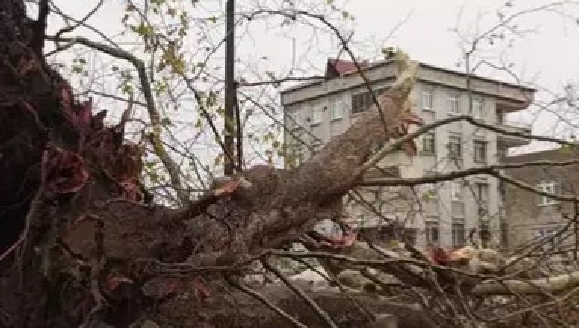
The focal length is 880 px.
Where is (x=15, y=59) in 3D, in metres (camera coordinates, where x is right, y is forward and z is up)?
(-1.54, 4.90, 0.59)

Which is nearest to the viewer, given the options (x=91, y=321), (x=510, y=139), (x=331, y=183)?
(x=91, y=321)

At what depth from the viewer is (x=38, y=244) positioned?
4.93 m

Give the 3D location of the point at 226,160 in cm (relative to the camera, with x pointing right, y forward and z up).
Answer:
(-62, 858, 3)

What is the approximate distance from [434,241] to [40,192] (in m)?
5.77

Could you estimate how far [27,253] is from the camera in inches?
194

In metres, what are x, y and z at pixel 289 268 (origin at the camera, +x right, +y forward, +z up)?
(0.00, 9.36, -1.11)

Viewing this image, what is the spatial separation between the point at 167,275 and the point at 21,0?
183cm

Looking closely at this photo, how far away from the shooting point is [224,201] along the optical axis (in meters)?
5.66

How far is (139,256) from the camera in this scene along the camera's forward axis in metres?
5.24

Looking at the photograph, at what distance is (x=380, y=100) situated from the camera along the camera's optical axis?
7.84 meters

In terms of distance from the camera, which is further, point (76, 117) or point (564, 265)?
point (564, 265)

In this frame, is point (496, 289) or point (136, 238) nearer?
point (136, 238)

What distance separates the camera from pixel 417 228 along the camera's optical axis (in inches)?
380

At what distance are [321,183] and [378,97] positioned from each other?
1816mm

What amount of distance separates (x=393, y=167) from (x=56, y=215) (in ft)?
13.2

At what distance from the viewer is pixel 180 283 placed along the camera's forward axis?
5.45 metres

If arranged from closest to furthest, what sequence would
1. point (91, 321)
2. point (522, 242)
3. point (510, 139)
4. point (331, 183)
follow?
point (91, 321)
point (331, 183)
point (510, 139)
point (522, 242)

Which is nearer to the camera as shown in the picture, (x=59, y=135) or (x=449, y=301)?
(x=59, y=135)

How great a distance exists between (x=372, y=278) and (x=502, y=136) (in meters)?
1.74

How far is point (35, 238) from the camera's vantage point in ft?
16.2

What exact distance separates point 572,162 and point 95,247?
13.8 feet

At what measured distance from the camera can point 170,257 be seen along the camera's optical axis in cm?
543
